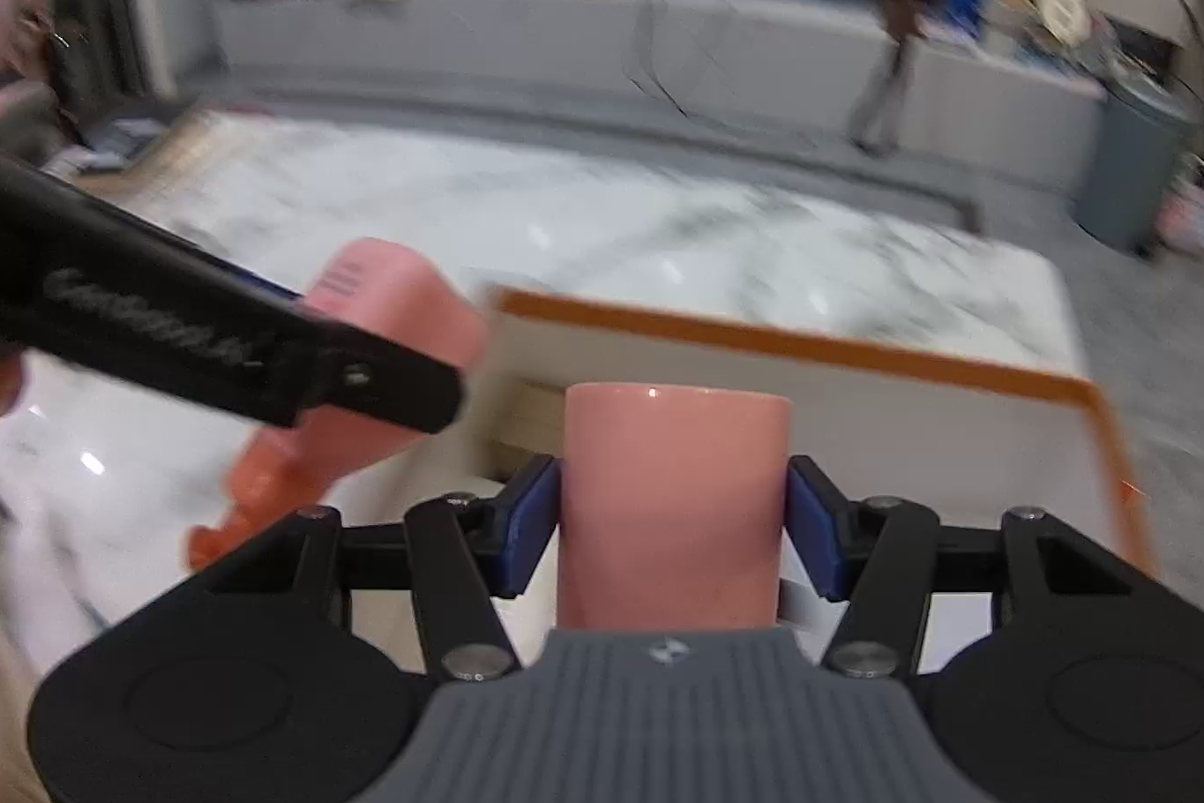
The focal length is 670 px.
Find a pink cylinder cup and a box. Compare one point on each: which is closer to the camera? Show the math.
Pink cylinder cup: at (675, 506), depth: about 11.3 cm
Box: at (809, 347), depth: about 29.2 cm
Depths: 11.3 < 29.2
Closer: pink cylinder cup
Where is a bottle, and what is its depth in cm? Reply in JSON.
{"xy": [396, 297], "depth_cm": 15.5}
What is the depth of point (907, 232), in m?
0.591
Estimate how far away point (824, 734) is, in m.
0.045
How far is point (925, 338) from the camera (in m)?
0.475
